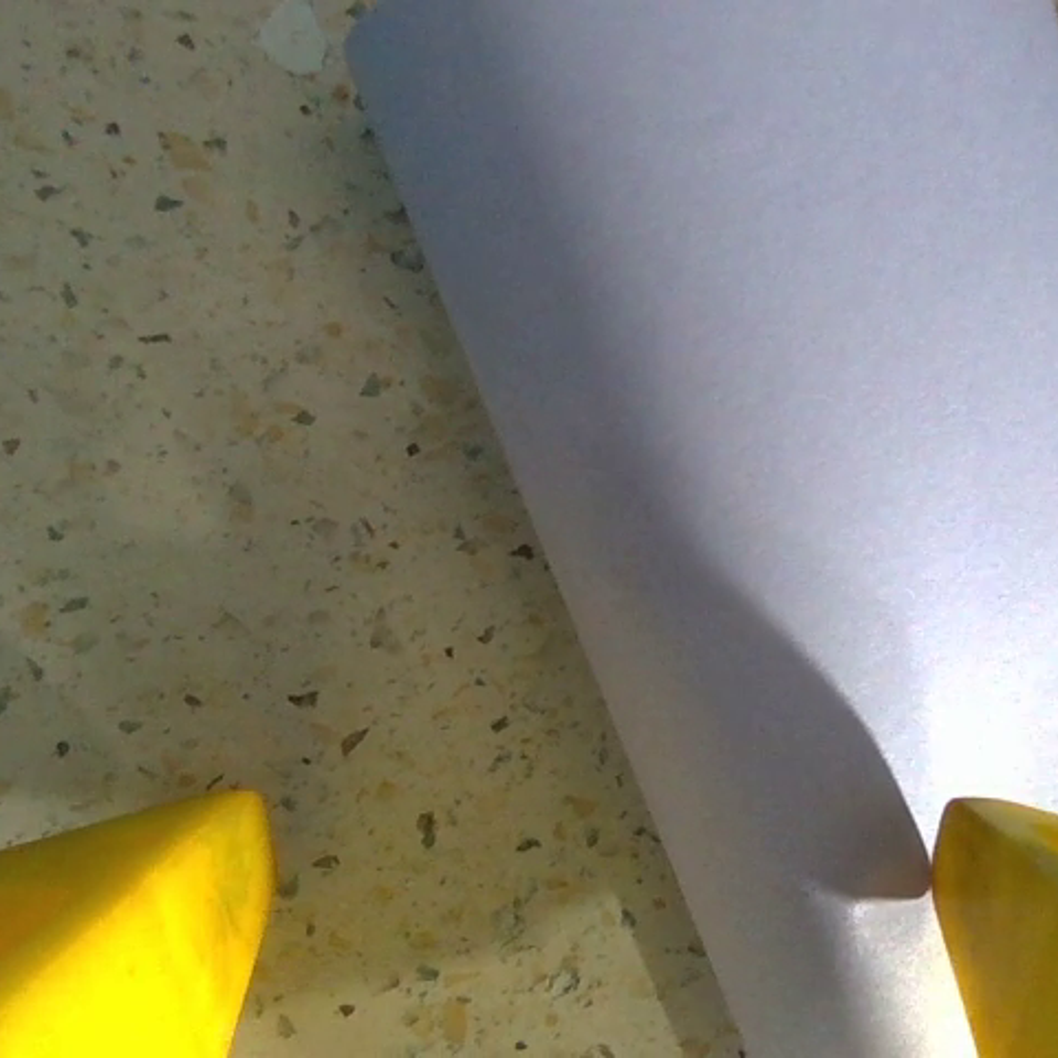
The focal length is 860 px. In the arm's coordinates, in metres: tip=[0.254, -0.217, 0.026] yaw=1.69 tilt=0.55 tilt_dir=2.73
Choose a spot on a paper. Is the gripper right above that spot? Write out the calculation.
Paper: at (832, 441)
Spot straight below the gripper: (563, 798)
Error right in the picture ≈ 0.023 m
Error up in the picture ≈ 0.044 m
Picture right, in the arm's axes = (cos(yaw), sin(yaw)) = (cos(1.69), sin(1.69)) = (-0.119, 0.993)
Picture up, in the arm's axes = (-sin(yaw), cos(yaw)) = (-0.993, -0.119)
Move = error right * picture right + error up * picture up = 0.023 * (-0.119, 0.993) + 0.044 * (-0.993, -0.119) = (-0.046, 0.018) m
Goal = tip + move = (0.254, -0.217) + (-0.046, 0.018) = (0.208, -0.199) m
Distance to move = sqrt((-0.046)^2 + 0.018^2) = 0.049 m
Lined up (within 0.02 m)? 0.049 >= 0.02, so no
